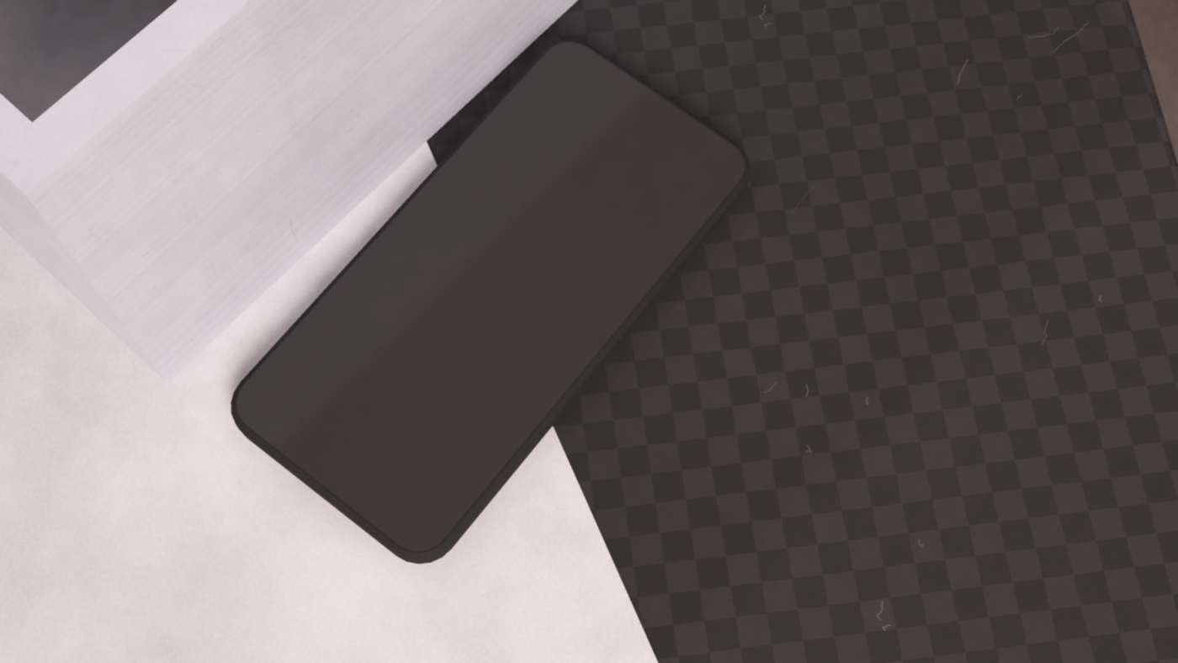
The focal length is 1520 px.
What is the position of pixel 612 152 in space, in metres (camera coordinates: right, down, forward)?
(0.007, -0.053, 0.455)

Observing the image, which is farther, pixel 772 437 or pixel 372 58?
pixel 772 437

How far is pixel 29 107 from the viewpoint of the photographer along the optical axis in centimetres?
46.5

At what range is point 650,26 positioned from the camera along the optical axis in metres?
0.48

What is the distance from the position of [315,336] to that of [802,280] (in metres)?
0.14

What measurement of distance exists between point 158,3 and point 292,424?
0.494 ft

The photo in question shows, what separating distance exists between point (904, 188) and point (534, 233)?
4.48 inches

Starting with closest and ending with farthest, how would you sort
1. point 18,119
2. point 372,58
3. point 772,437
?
1. point 18,119
2. point 372,58
3. point 772,437

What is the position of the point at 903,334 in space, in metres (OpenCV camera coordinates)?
(0.092, 0.001, 0.444)

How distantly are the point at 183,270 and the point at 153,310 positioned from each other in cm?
1.4

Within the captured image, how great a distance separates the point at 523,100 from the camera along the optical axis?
0.46m

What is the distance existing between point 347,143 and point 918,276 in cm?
17.1

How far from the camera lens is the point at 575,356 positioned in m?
0.43

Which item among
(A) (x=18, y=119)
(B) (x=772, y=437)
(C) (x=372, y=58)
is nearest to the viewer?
(A) (x=18, y=119)

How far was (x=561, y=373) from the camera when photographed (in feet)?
1.41

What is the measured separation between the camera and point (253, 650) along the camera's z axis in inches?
16.07

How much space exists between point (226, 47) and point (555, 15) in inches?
6.07

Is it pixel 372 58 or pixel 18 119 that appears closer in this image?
pixel 18 119

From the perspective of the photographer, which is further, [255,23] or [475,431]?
[475,431]

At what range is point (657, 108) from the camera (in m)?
0.46

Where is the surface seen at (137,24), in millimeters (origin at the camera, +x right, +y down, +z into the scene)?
(-141, -96, 476)

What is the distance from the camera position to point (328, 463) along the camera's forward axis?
1.375ft

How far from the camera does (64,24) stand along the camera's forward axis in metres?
0.48
